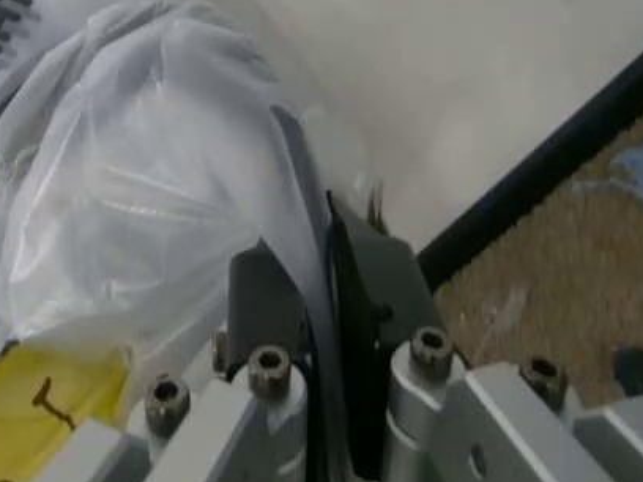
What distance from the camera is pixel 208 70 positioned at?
0.399ft

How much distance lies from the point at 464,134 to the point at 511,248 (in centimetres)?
12.8

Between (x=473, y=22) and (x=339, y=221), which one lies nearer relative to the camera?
(x=339, y=221)

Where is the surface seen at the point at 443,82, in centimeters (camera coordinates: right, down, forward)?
(9.9, -9.8, 43.4)

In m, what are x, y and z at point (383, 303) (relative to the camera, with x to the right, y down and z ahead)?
(0.012, 0.009, 0.101)

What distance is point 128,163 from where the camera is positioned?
0.130m

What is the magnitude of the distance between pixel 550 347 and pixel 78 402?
44.8 cm

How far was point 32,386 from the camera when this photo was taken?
150 mm

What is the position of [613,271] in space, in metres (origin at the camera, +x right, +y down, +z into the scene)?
(0.257, 0.020, 0.488)

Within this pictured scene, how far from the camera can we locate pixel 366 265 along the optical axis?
10.8 cm

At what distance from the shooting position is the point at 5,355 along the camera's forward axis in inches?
5.79

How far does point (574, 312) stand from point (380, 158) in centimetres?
20.9

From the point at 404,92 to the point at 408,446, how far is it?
1.179ft

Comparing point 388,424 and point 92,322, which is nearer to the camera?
point 388,424

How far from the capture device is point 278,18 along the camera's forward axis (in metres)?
0.351

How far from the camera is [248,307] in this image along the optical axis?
0.099m

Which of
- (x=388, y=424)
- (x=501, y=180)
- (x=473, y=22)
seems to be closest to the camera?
(x=388, y=424)

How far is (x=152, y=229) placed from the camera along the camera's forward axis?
130mm

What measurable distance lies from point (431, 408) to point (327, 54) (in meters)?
0.325

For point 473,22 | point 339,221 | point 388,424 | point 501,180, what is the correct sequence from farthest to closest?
point 501,180
point 473,22
point 339,221
point 388,424

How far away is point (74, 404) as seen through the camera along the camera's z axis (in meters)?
0.154

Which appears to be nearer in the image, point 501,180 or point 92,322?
point 92,322

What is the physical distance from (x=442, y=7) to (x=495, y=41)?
60 millimetres
